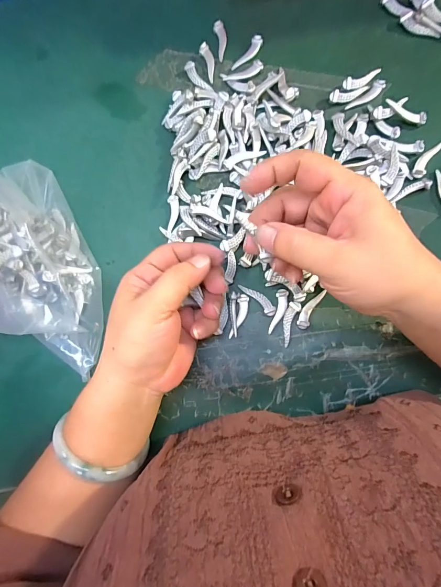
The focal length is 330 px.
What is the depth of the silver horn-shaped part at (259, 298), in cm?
28.2
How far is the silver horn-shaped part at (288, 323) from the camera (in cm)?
27.7
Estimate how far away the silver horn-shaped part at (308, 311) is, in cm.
27.7
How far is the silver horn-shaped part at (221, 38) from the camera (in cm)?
31.7
